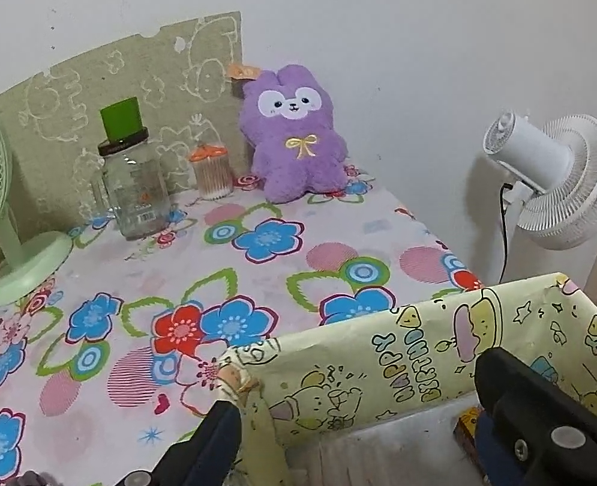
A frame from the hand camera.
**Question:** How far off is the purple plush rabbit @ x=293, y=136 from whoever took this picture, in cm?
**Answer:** 49.8 cm.

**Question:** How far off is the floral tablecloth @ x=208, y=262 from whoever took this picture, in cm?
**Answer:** 41.3 cm.

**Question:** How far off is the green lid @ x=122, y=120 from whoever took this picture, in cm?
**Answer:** 42.2 cm.

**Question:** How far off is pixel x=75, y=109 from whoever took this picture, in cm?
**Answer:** 50.3 cm.

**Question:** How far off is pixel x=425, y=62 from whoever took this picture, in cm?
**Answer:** 60.3 cm.

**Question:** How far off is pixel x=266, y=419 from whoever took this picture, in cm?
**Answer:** 16.9 cm.

